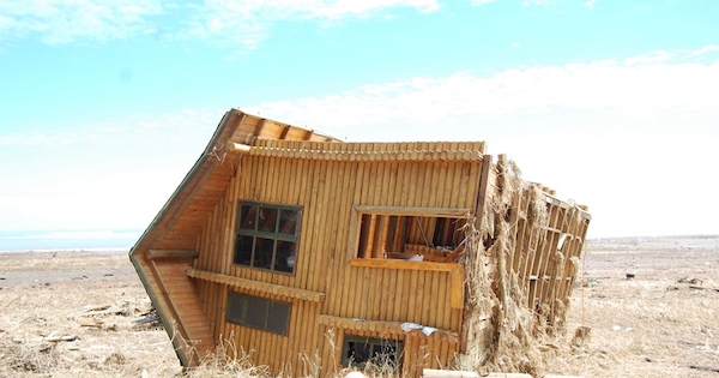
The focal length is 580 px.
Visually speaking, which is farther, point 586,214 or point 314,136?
point 586,214

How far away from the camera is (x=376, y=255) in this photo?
460 inches

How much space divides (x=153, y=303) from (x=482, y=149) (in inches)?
273

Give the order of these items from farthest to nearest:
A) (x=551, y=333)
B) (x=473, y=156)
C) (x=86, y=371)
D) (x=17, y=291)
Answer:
(x=17, y=291)
(x=551, y=333)
(x=86, y=371)
(x=473, y=156)

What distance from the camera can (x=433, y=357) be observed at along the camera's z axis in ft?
30.3

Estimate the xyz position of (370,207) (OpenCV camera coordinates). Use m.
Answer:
(0.19, 0.30, 9.73)

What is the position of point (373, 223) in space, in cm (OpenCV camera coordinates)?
(26, 67, 1112)

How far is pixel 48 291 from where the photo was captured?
2598 cm

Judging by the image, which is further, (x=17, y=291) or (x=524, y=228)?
(x=17, y=291)

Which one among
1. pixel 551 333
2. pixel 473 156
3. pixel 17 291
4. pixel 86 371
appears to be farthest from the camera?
pixel 17 291

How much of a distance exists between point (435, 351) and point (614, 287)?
2095 cm

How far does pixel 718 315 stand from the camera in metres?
18.6

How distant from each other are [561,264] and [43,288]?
24004 mm

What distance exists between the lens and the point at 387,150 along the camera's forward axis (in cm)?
966

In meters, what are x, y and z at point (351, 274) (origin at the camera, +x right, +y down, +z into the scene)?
(-0.13, 1.45, 9.85)

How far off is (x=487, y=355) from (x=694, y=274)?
1111 inches

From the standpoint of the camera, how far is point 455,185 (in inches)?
359

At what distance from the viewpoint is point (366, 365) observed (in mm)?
9602

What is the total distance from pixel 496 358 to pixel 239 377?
4.32 metres

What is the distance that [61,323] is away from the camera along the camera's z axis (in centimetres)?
1730

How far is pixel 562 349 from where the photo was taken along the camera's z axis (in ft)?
40.1

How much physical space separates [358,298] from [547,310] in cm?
553
